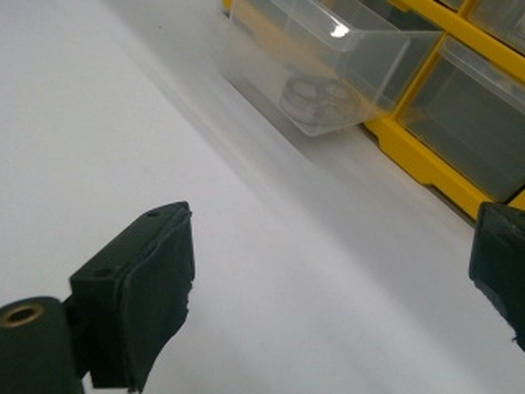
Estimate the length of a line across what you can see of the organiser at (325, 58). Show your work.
Actual size ≈ 14.3 cm
Edge pixels: (235, 68), (415, 68)
Apparent size = 415 − 235 = 180 px
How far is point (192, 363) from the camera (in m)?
0.140
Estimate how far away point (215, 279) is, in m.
0.170
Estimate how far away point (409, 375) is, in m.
0.173
